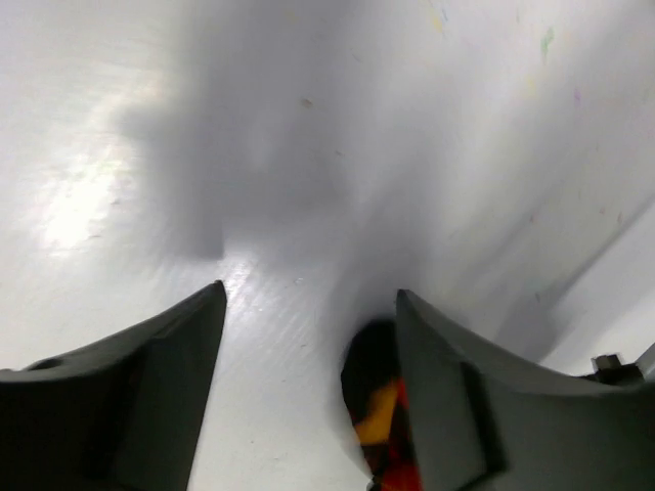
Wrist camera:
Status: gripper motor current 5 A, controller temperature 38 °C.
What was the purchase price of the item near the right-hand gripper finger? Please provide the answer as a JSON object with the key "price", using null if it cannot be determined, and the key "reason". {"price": null, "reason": "The price cannot be determined from the photo."}
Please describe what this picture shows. Two dark gripper fingers are held above a shiny, pale surface, with a black, red and yellow-orange object partly hidden behind the right-hand finger.
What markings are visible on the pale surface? Small specks and faint coloured smudges
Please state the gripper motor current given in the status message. The reported gripper motor current is 5 A.
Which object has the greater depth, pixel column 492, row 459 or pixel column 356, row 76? Pixel column 356, row 76, it's more distant.
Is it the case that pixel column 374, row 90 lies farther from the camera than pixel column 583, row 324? nope
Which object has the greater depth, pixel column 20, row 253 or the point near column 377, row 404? The point near column 377, row 404, it's more distant.
